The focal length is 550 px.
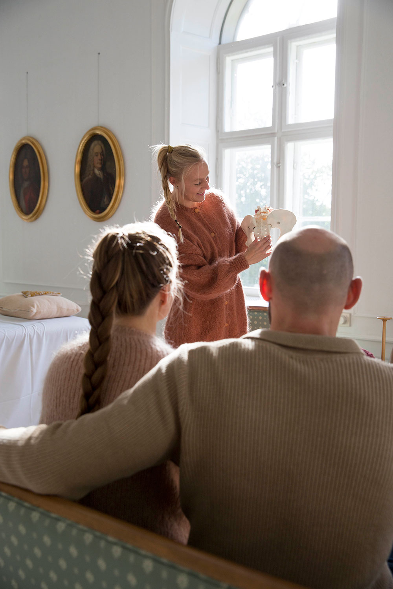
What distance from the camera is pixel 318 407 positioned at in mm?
1024

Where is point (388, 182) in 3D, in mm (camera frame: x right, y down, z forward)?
(1421, -829, 4043)

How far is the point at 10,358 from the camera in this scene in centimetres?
416

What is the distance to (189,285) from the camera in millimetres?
2785

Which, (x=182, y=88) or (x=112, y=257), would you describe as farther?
(x=182, y=88)

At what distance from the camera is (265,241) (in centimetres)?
274

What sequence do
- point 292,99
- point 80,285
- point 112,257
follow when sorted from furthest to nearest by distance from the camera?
1. point 80,285
2. point 292,99
3. point 112,257

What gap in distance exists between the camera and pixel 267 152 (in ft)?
17.8

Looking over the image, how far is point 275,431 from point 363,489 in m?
0.20

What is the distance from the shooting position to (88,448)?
1.04 m

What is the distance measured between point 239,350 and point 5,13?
7378mm

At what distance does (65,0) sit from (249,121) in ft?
8.81

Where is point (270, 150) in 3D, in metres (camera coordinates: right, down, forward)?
(0.72, -1.41, 5.38)

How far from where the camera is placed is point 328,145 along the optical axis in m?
5.04

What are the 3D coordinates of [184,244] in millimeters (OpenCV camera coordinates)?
(-61, -256, 2795)

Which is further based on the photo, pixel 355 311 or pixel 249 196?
pixel 249 196

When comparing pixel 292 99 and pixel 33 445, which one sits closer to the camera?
pixel 33 445

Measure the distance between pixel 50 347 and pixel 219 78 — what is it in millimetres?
3236

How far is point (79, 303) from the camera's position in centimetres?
635

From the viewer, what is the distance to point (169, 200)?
2.80 metres

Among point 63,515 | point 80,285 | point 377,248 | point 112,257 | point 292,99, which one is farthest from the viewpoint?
point 80,285

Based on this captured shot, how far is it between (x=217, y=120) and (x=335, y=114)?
1.72m

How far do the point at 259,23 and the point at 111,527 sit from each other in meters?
5.45
